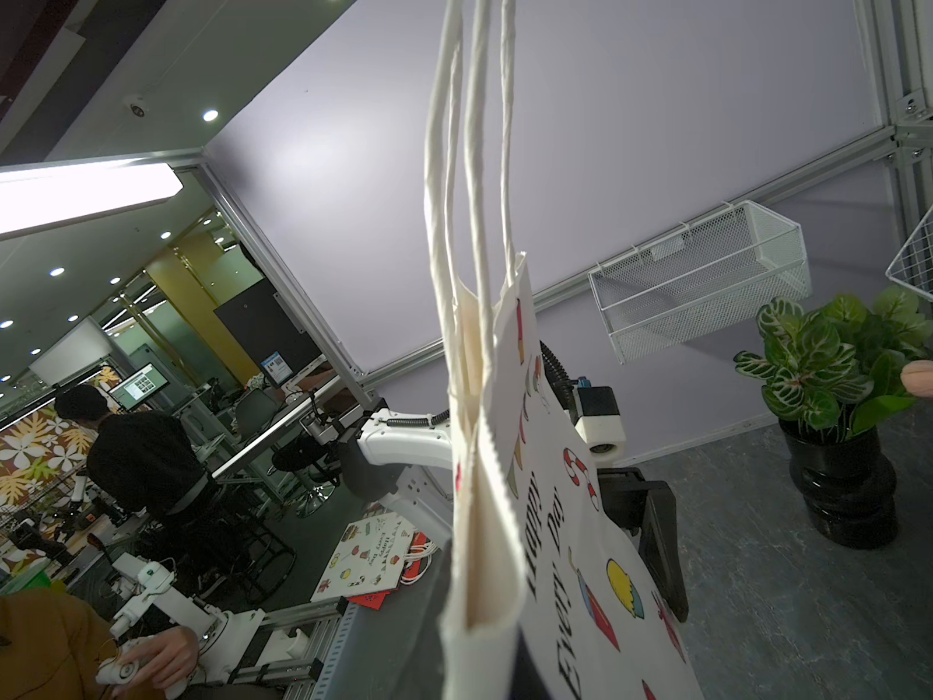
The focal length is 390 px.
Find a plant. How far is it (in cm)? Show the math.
Location: (839, 351)
Edges: (829, 302), (844, 440)
Size in the image = √((844 − 829)² + (440 − 302)²) = 139 px
True size ≈ 16.1 cm
Depth = focal length × true size / size in the image = 390 × 16.1 / 139 = 45.2 cm
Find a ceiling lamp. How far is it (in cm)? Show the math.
Location: (27, 202)
Edges: (31, 166), (42, 228)
Size in the image = √((42 − 31)² + (228 − 166)²) = 63 px
True size ≈ 7.9 cm
Depth = focal length × true size / size in the image = 390 × 7.9 / 63 = 48.9 cm
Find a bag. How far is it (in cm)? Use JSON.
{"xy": [560, 623], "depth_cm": 6.8}
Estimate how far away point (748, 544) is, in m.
0.589
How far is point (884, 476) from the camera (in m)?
0.478
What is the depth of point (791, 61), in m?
0.544
